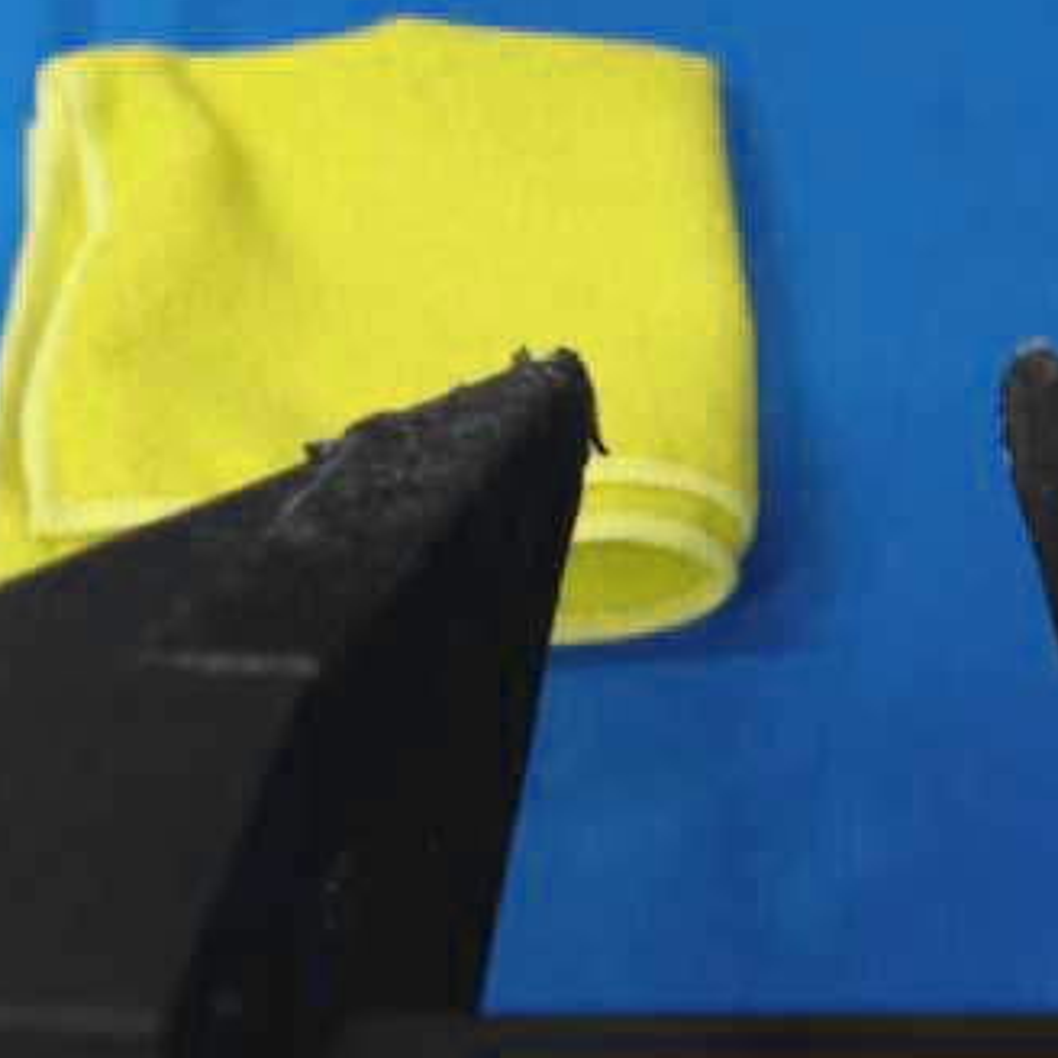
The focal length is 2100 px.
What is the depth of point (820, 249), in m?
0.446
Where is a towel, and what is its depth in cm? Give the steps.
Location: (369, 285)
Endpoints: (9, 290), (752, 354)
Size in the image = √((752 − 9)² + (354 − 290)²) = 746 px
True size ≈ 14.5 cm
Distance = focal length × true size ÷ size in the image = 2100 × 14.5 ÷ 746 = 40.8 cm
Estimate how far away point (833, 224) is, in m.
0.451
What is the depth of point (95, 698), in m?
0.084
